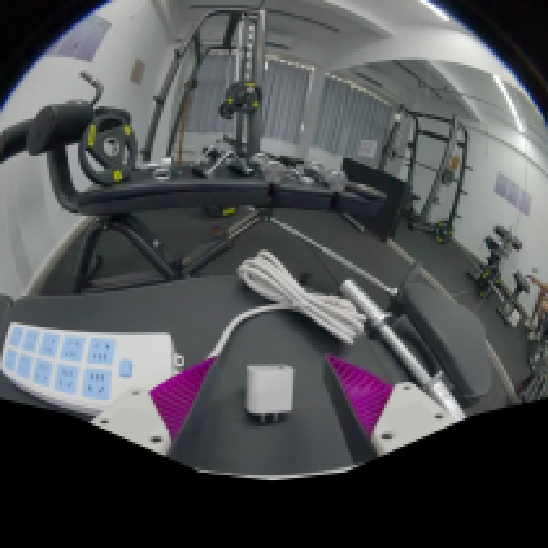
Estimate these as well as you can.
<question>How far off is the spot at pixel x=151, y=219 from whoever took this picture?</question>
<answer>5.6 ft.</answer>
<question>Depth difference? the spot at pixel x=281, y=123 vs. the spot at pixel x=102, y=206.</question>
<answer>The spot at pixel x=281, y=123 is 10.5 ft farther back.</answer>
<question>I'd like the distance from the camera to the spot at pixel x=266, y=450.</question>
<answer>Looks like 0.5 ft.</answer>
